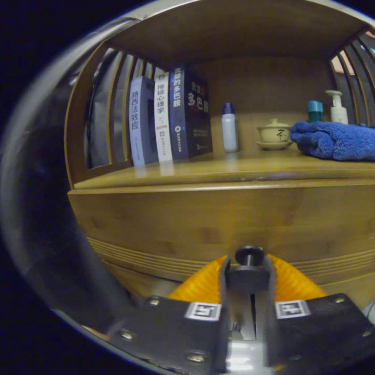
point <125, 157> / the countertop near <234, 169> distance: 0.30m.
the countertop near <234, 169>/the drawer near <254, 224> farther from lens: The countertop.
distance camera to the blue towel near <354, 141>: 0.11m.
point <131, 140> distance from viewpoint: 0.37m.
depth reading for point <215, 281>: 0.10m.
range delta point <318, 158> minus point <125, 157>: -0.22m.
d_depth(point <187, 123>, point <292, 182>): 0.22m.
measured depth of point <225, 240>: 0.13m.
